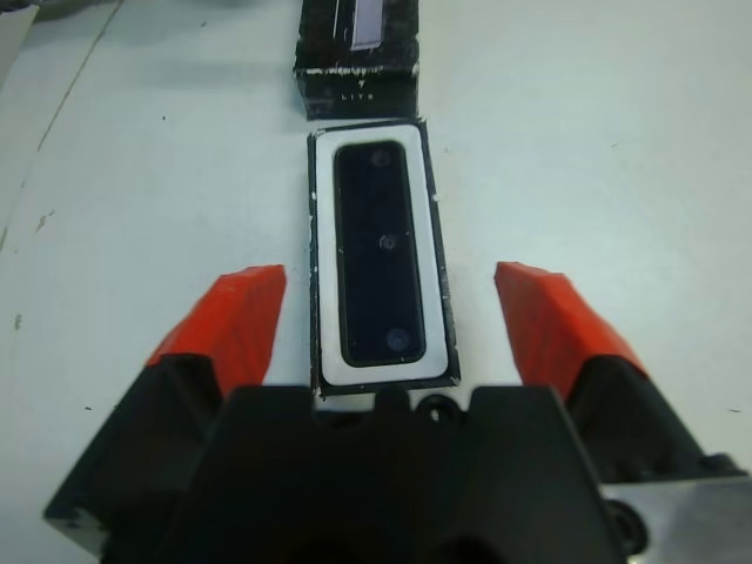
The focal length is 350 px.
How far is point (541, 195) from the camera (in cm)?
15.2
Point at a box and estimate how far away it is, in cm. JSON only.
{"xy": [356, 53], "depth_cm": 14.9}
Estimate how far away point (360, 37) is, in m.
0.151
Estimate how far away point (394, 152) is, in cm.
14.0
